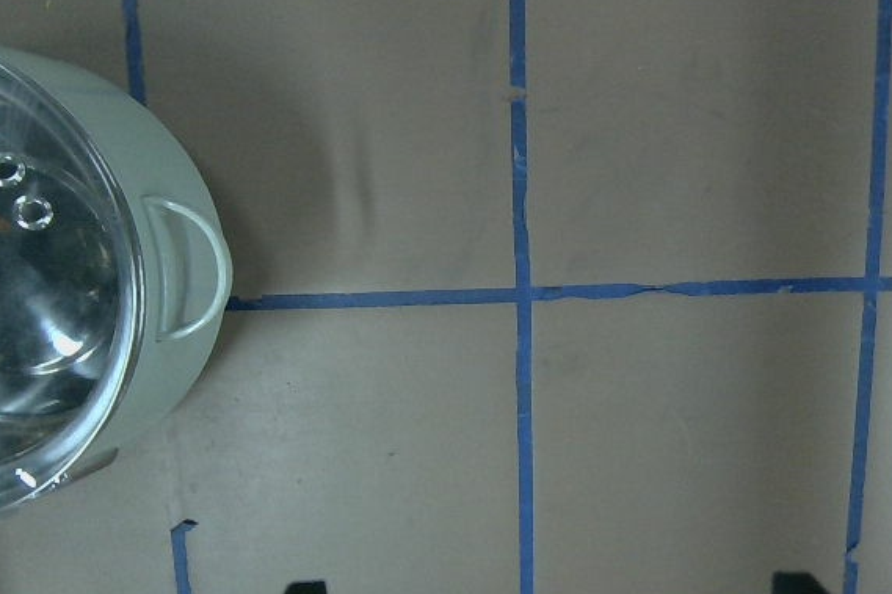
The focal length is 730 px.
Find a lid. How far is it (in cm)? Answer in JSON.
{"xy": [60, 240], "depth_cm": 43.5}
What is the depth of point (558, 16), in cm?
45.9
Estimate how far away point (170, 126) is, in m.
0.465
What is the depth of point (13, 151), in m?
0.423
